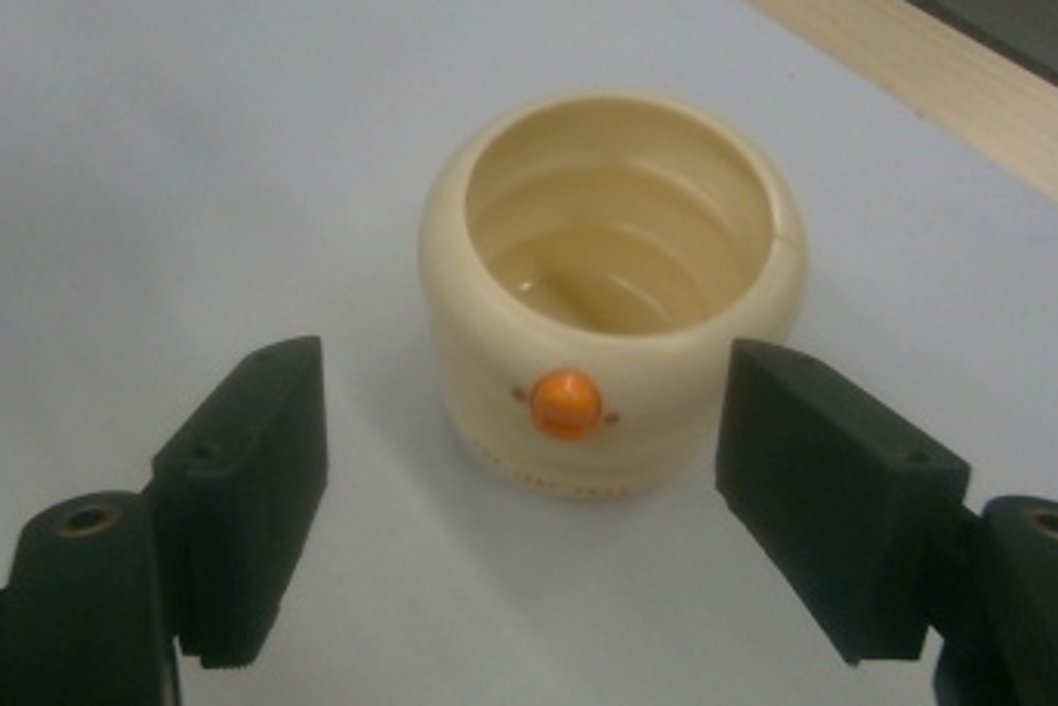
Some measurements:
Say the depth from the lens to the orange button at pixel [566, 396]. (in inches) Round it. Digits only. 6
